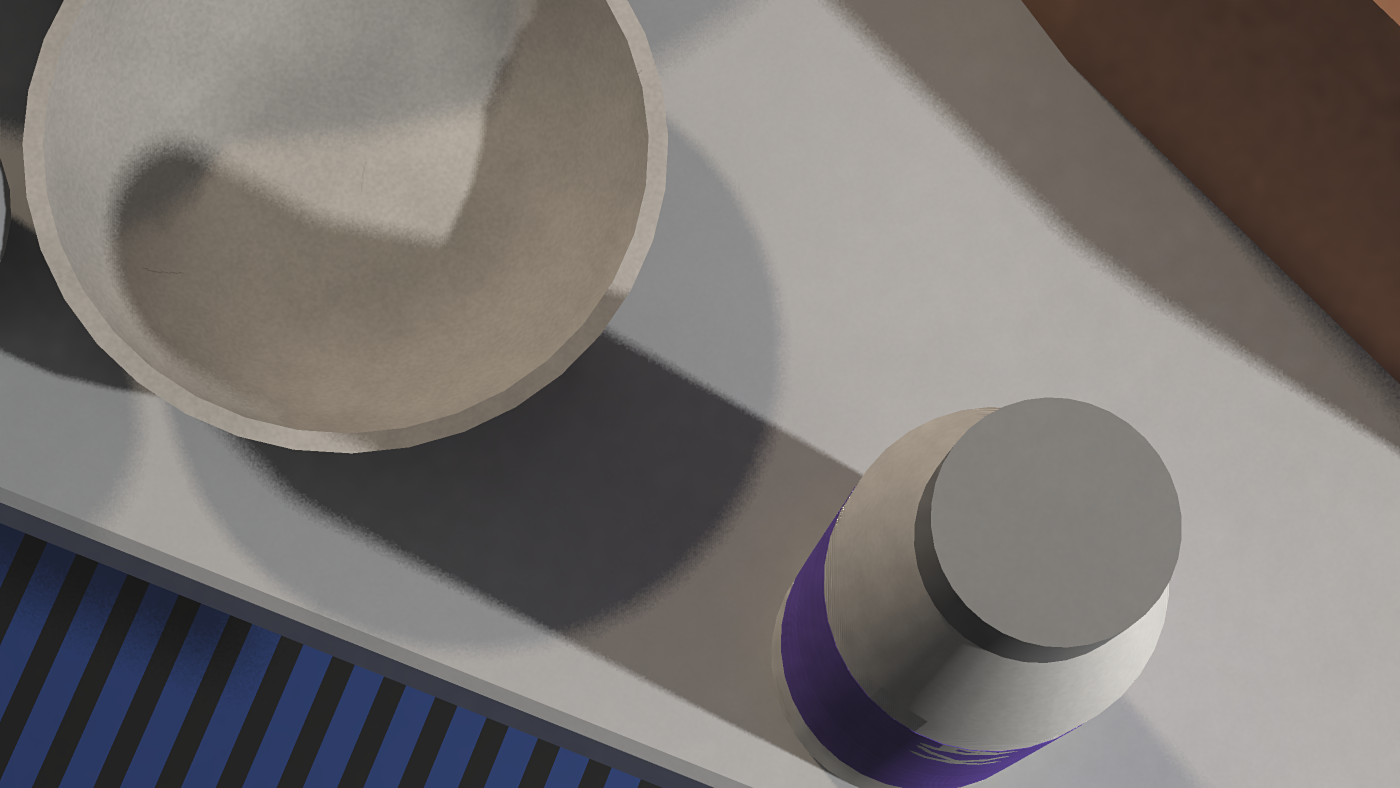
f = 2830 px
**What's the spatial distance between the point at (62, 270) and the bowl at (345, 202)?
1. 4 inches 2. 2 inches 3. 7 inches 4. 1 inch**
2

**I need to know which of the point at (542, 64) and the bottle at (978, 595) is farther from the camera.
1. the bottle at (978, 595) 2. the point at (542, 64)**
2

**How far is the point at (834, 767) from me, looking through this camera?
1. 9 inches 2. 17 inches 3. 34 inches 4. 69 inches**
2

